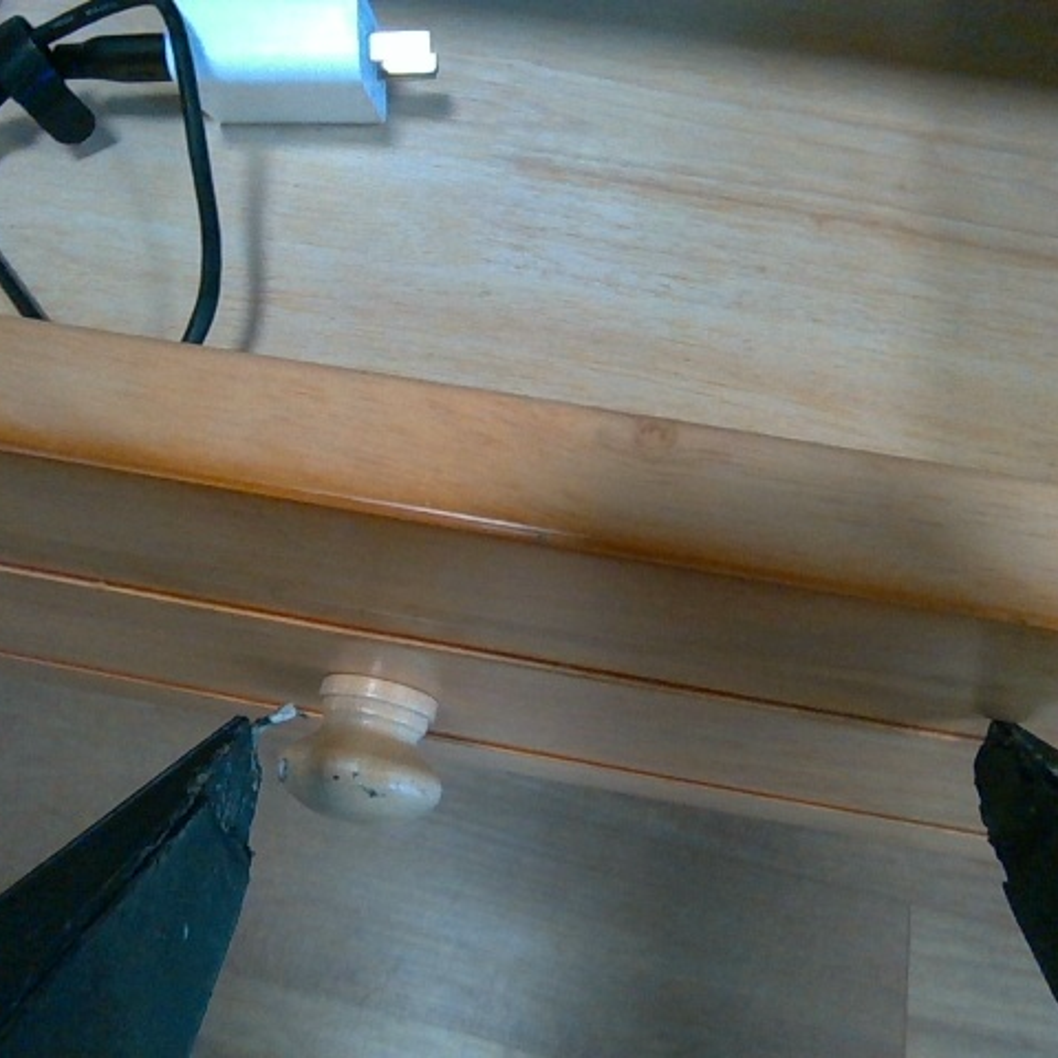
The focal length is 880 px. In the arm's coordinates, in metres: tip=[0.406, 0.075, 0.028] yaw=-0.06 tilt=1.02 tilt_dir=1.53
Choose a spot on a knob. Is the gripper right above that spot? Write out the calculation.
Knob: pixel (360, 752)
Spot straight below the gripper: (556, 948)
Error right in the picture ≈ -0.028 m
Error up in the picture ≈ 0.000 m
Picture right, in the arm's axes = (cos(yaw), sin(yaw)) = (cos(-0.06), sin(-0.06)) = (0.998, -0.060)
Picture up, in the arm's axes = (-sin(yaw), cos(yaw)) = (0.060, 0.998)
Move = error right * picture right + error up * picture up = -0.028 * (0.998, -0.060) + 0.000 * (0.060, 0.998) = (-0.028, 0.002) m
Goal = tip + move = (0.406, 0.075) + (-0.028, 0.002) = (0.378, 0.077) m
Distance to move = sqrt((-0.028)^2 + 0.002^2) = 0.028 m
Lined up (within 0.02 m)? 0.028 >= 0.02, so no
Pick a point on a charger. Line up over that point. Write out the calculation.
Charger: pixel (278, 54)
Spot straight below the gripper: (556, 948)
Error right in the picture ≈ -0.065 m
Error up in the picture ≈ 0.155 m
Picture right, in the arm's axes = (cos(yaw), sin(yaw)) = (cos(-0.06), sin(-0.06)) = (0.998, -0.060)
Picture up, in the arm's axes = (-sin(yaw), cos(yaw)) = (0.060, 0.998)
Move = error right * picture right + error up * picture up = -0.065 * (0.998, -0.060) + 0.155 * (0.060, 0.998) = (-0.056, 0.159) m
Goal = tip + move = (0.406, 0.075) + (-0.056, 0.159) = (0.350, 0.234) m
Distance to move = sqrt((-0.056)^2 + 0.159^2) = 0.169 m
Lined up before moving (within 0.02 m)? 0.169 >= 0.02, so no
